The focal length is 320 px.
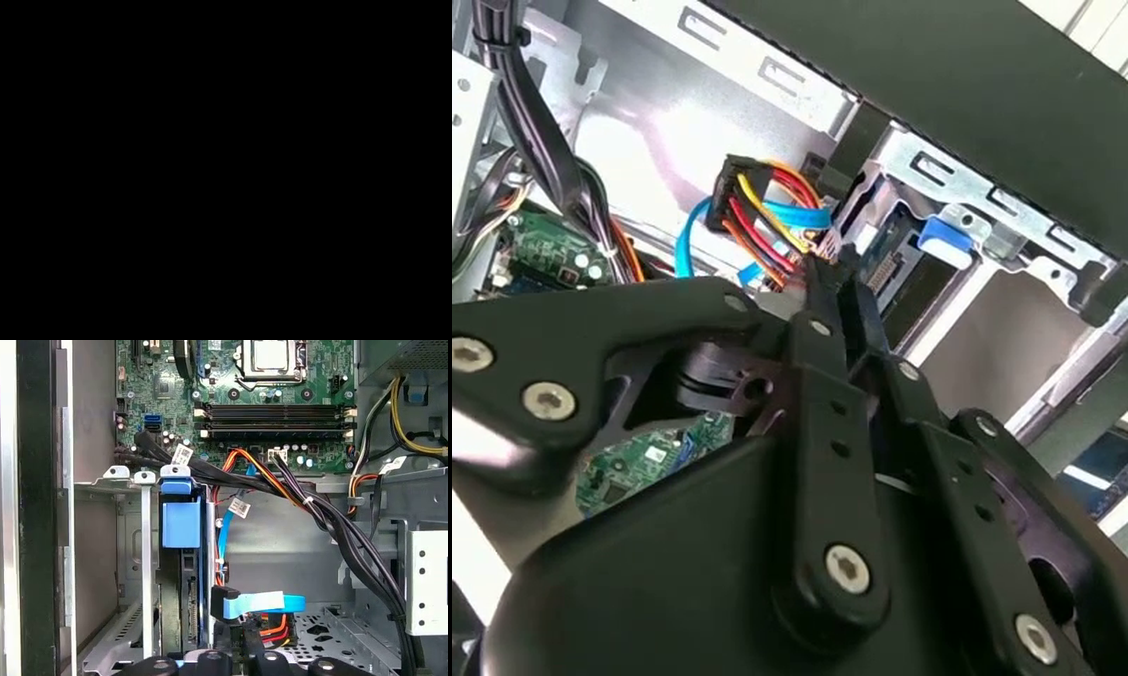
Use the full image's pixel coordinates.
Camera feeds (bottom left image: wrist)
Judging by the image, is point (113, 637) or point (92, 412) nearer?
point (113, 637)

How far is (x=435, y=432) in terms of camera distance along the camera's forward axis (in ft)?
1.105

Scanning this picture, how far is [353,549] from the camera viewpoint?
8.98 inches

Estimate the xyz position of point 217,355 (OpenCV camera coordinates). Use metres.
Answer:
(-0.007, -0.156, 0.322)

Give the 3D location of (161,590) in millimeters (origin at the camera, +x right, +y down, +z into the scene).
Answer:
(-38, 49, 186)

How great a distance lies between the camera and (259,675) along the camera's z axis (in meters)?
0.100

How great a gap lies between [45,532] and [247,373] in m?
0.246

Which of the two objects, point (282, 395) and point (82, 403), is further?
point (282, 395)

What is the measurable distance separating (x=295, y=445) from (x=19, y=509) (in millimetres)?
243

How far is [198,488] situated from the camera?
19.1cm

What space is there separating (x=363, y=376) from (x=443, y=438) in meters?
0.110

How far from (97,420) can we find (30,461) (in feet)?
0.377

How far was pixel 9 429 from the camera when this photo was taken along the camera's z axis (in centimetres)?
33.4

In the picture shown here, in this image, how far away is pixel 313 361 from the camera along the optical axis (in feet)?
1.067

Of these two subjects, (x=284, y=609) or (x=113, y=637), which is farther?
(x=113, y=637)

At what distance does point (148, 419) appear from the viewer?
0.314 metres

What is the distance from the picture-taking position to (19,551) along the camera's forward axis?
0.535 feet
